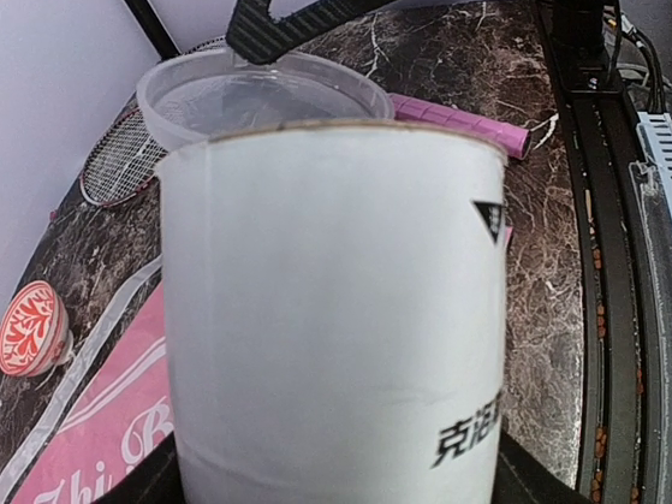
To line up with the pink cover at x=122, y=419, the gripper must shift left.
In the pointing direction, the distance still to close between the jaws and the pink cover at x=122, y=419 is 14.5 cm.
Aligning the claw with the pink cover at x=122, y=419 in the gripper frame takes 18.6 cm left and 20.3 cm down.
